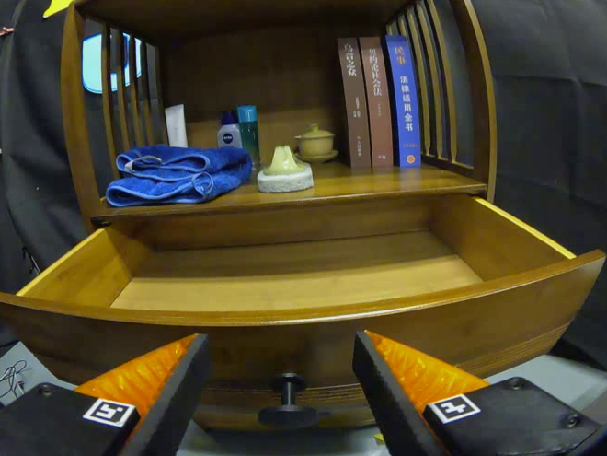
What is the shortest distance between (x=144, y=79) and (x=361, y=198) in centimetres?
49.7

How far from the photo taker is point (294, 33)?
0.538 m

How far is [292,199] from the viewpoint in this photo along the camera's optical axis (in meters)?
0.342

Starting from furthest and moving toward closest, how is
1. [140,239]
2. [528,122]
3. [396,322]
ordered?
[528,122] → [140,239] → [396,322]

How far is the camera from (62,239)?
97.7 cm

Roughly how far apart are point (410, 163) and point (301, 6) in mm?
404

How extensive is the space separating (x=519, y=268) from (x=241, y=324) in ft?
0.887

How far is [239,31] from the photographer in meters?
0.529

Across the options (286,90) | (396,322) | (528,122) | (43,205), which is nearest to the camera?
(396,322)

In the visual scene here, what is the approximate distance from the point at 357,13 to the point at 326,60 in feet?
0.490

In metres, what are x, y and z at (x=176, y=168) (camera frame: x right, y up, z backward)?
(-0.171, 0.092, -0.374)

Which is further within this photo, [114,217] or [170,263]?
[170,263]

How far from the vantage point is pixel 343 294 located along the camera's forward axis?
0.341 metres

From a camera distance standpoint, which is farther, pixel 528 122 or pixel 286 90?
pixel 528 122

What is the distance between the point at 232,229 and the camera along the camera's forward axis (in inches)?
17.78

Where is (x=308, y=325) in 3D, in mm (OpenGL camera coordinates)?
(3, -58, -149)

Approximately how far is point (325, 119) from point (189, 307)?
1.692 ft

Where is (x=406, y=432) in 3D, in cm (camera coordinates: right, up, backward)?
(3.2, -7.0, -6.6)

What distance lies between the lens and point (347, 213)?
1.474 ft

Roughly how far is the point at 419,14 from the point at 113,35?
55.4 centimetres

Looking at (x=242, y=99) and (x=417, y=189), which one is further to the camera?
(x=242, y=99)

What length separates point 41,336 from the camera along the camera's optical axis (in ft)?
0.509

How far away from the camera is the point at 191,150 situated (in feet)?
1.446
